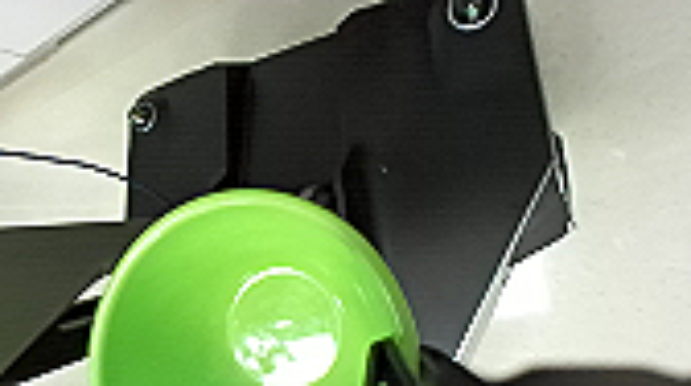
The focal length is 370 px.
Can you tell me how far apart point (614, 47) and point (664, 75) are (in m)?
0.085

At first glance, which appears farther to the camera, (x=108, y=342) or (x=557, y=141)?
(x=557, y=141)

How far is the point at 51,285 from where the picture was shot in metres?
0.175

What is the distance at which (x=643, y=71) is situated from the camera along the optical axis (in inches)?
23.26

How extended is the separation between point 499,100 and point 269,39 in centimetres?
63.6

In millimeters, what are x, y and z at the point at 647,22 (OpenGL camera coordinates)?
(482, 272, -589)

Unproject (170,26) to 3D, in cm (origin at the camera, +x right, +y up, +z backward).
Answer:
(-47.1, 45.3, -100.6)

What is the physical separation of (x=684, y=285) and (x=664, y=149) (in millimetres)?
212

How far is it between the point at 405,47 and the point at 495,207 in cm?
22.2

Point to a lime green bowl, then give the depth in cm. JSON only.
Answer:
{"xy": [248, 301], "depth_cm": 17.8}

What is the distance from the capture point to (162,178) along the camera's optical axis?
0.608 meters

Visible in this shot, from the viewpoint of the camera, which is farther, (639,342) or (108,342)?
(639,342)

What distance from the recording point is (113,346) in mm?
148

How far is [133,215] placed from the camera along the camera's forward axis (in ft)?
2.058

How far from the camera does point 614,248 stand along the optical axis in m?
0.605

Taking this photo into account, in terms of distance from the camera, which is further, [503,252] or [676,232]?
[676,232]

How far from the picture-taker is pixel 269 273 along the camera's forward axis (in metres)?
0.174

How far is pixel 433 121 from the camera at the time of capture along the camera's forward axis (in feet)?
1.410
